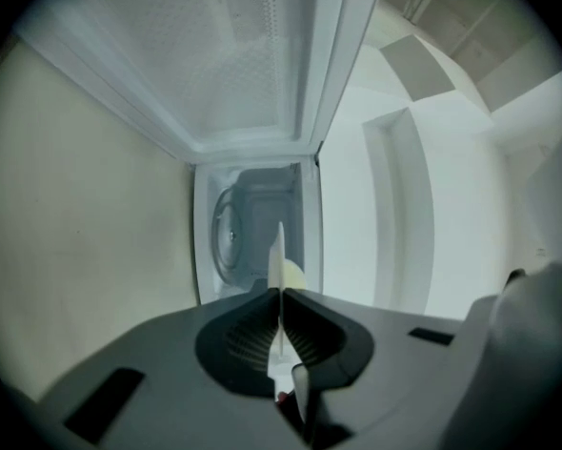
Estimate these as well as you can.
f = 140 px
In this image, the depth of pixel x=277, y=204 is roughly nineteen inches.
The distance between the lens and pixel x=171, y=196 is eight inches.
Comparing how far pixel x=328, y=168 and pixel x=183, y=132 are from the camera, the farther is pixel x=328, y=168.
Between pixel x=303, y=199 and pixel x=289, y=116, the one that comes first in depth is pixel x=289, y=116.
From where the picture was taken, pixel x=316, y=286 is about nine inches away.
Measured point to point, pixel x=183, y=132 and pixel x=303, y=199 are nine inches apart.
